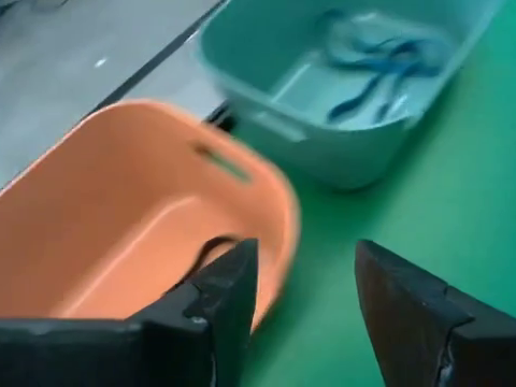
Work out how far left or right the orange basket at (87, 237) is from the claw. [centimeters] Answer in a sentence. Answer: The arm's lateral step to align the jaws with the orange basket at (87, 237) is 17.1 centimeters to the left.
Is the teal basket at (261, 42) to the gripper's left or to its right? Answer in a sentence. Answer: In the photo, the teal basket at (261, 42) is found to the left of the gripper.
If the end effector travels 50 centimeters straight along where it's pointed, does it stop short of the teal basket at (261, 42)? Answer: No.
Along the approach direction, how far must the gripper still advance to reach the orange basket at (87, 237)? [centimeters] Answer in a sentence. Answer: The forward offset of the orange basket at (87, 237) from the gripper's fingertips along the gripper's axis is 17.2 centimeters.
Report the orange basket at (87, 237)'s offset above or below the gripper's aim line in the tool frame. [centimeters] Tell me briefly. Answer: The gripper should go 7.9 centimeters down.
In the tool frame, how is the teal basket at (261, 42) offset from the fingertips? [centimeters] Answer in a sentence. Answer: You'd move 2.3 centimeters to the left, 8.3 centimeters up and 28.9 centimeters forward.
